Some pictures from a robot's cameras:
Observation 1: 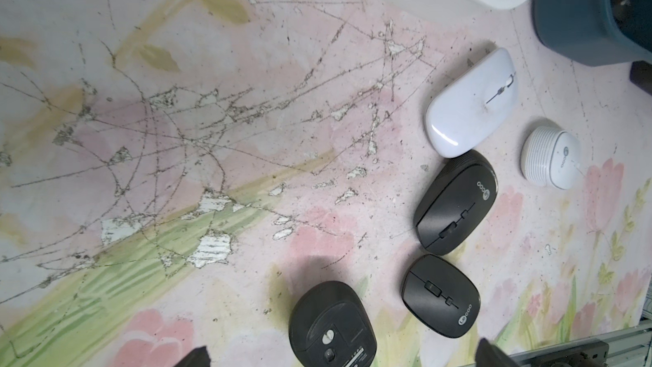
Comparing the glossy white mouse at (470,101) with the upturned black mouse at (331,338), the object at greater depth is the glossy white mouse.
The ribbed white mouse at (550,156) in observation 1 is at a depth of 28.4 centimeters.
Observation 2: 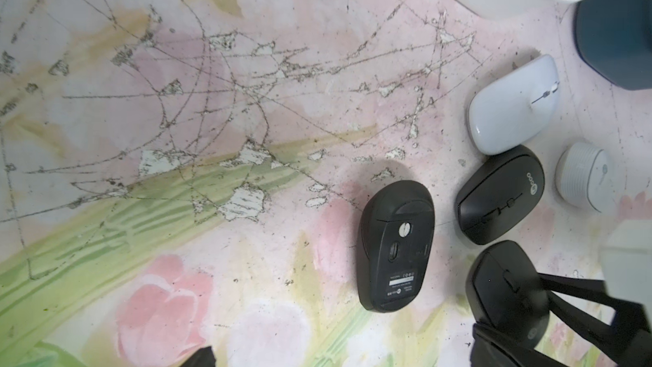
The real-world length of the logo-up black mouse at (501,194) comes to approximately 8.9 centimeters.
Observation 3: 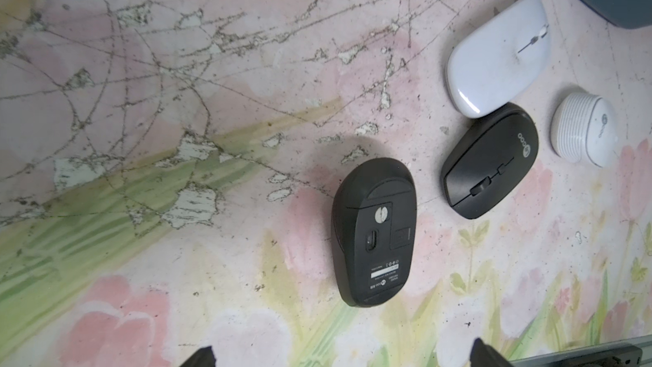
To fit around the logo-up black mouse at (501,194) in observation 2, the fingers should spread 5.9 centimeters.
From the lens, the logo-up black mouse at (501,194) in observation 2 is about 23.3 centimeters away.
